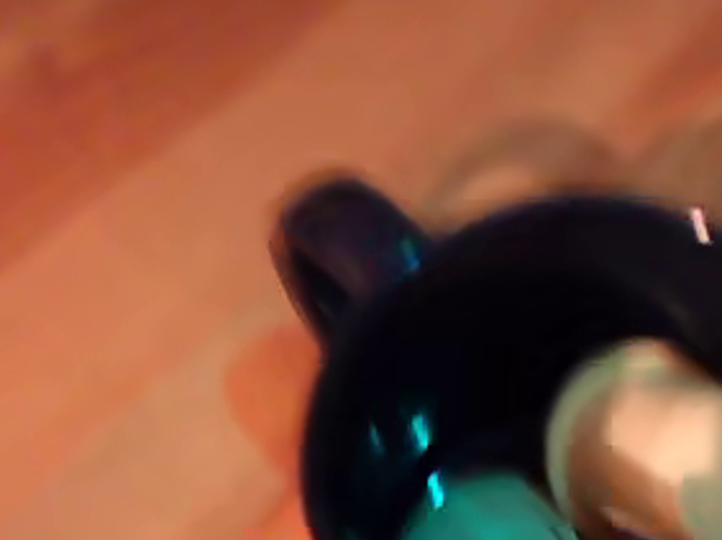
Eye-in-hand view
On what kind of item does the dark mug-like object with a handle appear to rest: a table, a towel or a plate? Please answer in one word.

Table

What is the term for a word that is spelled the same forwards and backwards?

Such a word is called a palindrome.

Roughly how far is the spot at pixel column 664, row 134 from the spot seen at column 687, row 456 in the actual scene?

5.5 inches

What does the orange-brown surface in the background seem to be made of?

The surface seems to be made of wood.

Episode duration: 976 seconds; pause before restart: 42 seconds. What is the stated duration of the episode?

The stated duration of the episode is 976 seconds.

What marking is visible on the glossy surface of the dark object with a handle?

Small, bright blue-green reflections are visible on its dark surface.

